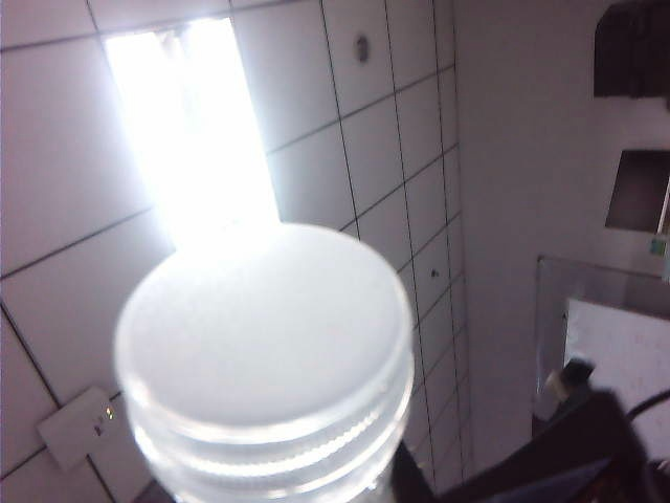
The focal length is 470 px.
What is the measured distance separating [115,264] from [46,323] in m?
0.28

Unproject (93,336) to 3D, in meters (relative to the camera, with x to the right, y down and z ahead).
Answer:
(-0.840, 0.295, 1.626)

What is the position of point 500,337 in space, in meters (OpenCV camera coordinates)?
(1.400, 0.769, 4.180)

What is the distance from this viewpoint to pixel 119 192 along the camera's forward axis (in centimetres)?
164.0

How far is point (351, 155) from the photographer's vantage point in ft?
9.05

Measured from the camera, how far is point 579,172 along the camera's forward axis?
3.31 meters

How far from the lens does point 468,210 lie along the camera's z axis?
151.76 inches

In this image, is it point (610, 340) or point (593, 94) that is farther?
point (610, 340)

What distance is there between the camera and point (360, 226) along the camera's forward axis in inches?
116.26

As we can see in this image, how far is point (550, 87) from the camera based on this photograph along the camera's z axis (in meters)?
3.20

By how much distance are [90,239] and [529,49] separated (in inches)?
115.12

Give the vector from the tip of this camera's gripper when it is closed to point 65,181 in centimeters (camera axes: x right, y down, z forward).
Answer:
(-85.2, -25.0, 140.0)

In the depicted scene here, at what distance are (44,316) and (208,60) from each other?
110.7 cm

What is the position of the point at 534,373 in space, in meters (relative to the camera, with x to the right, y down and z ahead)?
(1.652, 1.055, 4.087)

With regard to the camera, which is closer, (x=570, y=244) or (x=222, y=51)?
(x=222, y=51)

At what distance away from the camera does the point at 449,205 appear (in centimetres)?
379.7

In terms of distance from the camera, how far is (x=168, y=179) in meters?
1.80

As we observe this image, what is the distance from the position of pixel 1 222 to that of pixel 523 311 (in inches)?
142.75

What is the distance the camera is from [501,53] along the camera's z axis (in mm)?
3289

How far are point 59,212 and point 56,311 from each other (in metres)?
0.32

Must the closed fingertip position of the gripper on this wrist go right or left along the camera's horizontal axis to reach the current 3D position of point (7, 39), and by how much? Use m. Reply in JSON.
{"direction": "left", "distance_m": 0.922}

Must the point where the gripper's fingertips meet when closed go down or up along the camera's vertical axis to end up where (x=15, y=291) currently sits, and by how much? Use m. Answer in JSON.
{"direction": "down", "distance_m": 0.087}

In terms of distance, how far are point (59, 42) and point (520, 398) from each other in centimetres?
423.0

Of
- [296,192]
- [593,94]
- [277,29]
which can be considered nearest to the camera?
[277,29]

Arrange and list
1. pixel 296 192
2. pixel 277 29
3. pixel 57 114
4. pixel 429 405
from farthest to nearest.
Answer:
pixel 429 405 > pixel 296 192 > pixel 277 29 > pixel 57 114

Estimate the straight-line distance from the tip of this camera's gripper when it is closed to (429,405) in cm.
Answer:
430.1
